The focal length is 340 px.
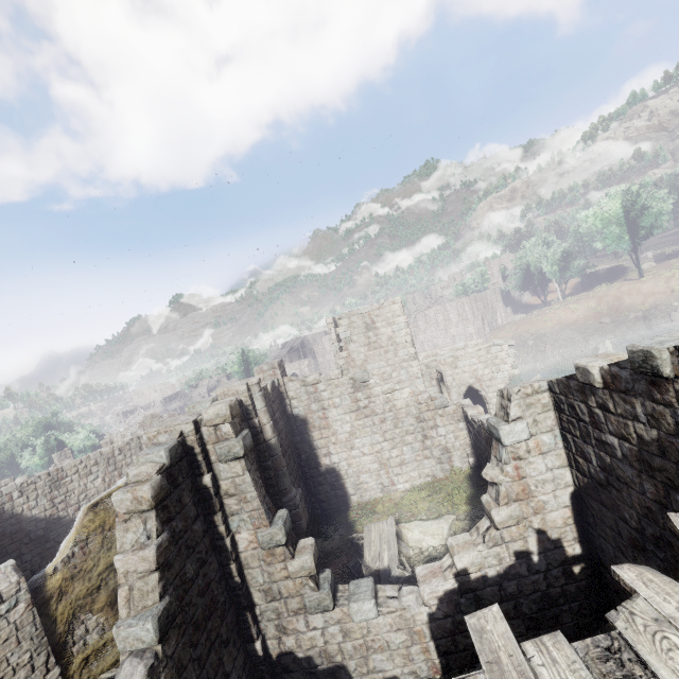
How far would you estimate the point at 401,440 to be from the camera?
17578 mm

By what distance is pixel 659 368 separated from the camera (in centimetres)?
479

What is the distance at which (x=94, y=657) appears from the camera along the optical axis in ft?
39.2

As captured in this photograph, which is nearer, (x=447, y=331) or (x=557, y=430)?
(x=557, y=430)

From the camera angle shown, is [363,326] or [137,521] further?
[363,326]

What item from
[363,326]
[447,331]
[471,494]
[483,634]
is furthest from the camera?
[447,331]

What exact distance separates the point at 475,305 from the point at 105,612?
48800 millimetres

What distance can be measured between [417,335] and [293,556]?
1796 inches

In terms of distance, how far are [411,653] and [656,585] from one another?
307 inches

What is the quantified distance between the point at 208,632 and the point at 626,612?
25.3ft

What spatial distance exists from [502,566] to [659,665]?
671 centimetres

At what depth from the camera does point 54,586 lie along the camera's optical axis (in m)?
11.4

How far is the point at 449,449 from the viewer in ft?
57.6

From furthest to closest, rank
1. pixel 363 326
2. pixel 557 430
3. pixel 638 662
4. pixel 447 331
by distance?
pixel 447 331 → pixel 363 326 → pixel 557 430 → pixel 638 662

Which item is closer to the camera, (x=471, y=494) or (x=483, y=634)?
(x=483, y=634)

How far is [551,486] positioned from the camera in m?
8.21

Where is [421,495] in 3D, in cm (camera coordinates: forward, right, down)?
(1633, 395, 753)

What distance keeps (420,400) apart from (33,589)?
16327mm

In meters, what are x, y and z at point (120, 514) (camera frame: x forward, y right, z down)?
(6.47, -4.17, 3.33)

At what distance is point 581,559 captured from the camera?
8289mm

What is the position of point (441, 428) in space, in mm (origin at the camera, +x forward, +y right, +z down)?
(17500, 5277, 4566)

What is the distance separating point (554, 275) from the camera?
51344 millimetres

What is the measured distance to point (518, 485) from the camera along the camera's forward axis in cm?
823
